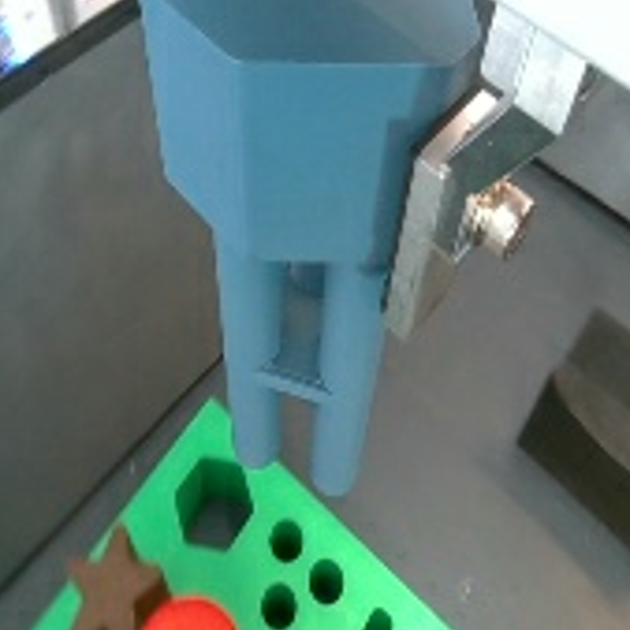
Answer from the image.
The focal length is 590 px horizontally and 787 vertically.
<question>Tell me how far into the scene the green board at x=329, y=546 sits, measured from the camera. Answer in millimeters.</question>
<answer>375</answer>
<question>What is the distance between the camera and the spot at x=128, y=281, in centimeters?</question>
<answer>44.1</answer>
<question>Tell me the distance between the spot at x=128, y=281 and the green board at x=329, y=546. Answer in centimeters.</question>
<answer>21.2</answer>
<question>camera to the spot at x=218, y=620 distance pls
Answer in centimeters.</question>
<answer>25.3</answer>
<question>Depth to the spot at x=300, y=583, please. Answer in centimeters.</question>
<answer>36.3</answer>
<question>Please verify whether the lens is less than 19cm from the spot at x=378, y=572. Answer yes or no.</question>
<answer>No.</answer>
